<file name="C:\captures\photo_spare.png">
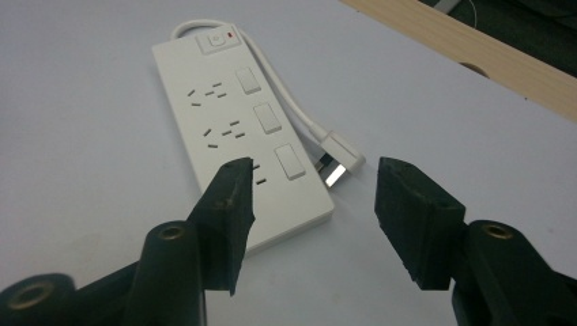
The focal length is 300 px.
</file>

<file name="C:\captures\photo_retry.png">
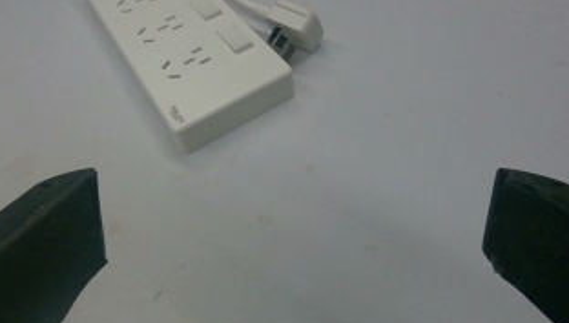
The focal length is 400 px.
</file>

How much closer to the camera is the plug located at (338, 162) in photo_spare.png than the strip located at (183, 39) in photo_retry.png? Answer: 1.9 inches.
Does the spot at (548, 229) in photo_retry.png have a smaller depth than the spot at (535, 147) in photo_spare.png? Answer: Yep.
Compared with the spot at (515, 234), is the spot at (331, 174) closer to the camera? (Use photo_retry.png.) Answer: Nope.
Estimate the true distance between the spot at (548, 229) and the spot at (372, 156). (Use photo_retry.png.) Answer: 6.7 inches.
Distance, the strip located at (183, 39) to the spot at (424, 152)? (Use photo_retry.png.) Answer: 7.0 inches.
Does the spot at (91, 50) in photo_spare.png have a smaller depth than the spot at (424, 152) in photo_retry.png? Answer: Nope.
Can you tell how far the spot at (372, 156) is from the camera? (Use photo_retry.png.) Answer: 9.8 inches.
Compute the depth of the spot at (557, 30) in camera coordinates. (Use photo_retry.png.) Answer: 12.0 inches.
